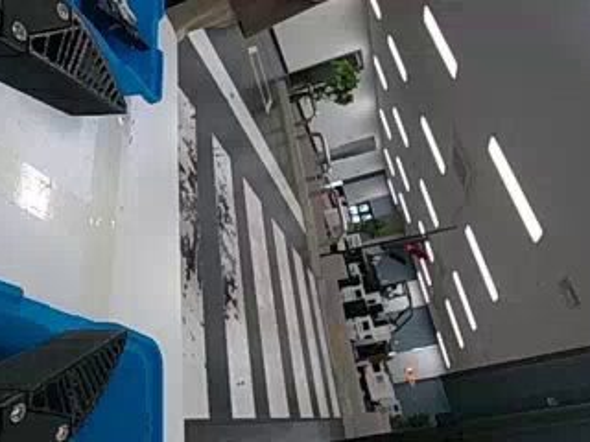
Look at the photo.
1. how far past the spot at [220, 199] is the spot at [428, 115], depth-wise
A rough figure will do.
4.3 m
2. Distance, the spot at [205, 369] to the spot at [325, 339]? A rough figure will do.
4.4 m
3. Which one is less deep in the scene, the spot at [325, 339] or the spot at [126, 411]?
the spot at [126, 411]
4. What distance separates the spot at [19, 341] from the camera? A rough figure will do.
0.3 m
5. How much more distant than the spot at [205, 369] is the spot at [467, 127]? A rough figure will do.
3.4 m
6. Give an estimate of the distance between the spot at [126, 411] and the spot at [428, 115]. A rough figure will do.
7.9 m
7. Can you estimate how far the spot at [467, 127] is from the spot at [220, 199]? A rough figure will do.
3.9 m
